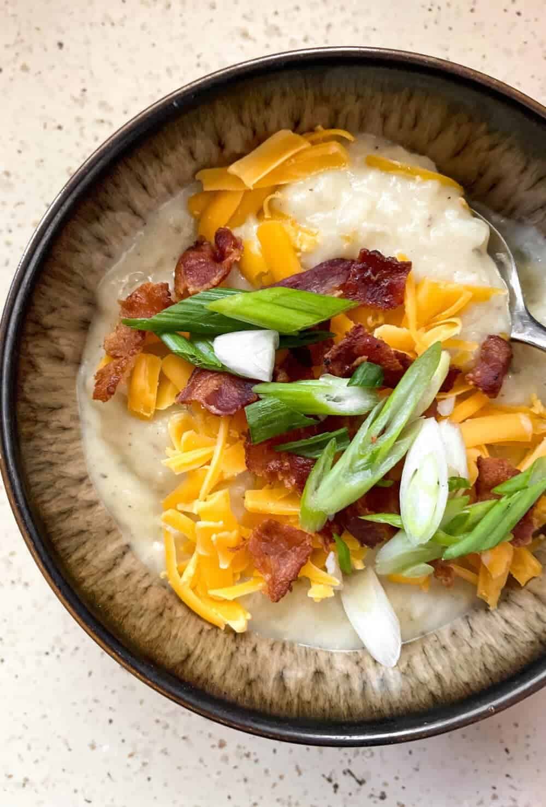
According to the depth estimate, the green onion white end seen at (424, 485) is 23.7 cm from the camera.
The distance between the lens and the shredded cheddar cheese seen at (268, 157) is 25.0 cm.
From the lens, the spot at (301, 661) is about 25.2 cm away.
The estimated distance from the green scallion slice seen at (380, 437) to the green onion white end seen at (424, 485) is 1.4 cm.
